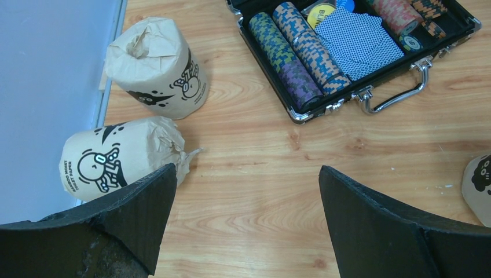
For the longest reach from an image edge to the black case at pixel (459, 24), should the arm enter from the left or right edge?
left
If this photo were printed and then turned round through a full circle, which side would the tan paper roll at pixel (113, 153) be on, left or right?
left
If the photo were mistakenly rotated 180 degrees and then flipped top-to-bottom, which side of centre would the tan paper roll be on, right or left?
right
